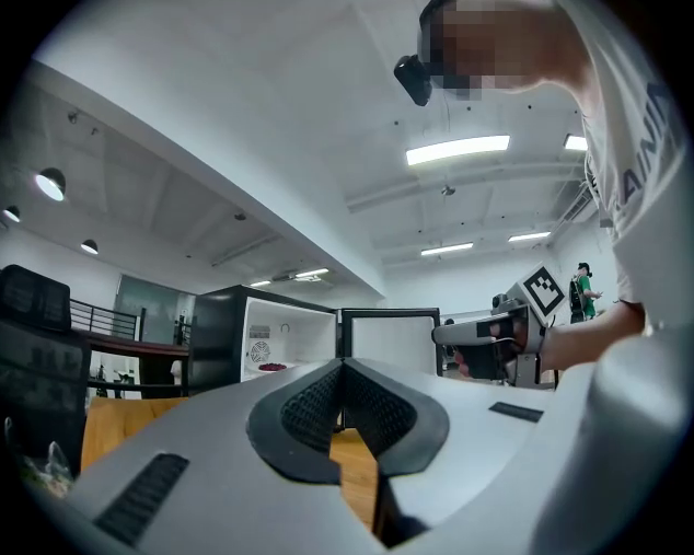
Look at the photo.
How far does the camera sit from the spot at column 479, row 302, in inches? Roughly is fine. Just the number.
155
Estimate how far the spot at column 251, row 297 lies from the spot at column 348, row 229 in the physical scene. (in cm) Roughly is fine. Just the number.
290
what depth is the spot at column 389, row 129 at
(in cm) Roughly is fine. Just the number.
183
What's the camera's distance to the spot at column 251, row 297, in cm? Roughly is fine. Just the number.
33
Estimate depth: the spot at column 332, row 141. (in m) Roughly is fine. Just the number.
2.02
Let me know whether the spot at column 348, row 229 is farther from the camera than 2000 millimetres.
Yes.
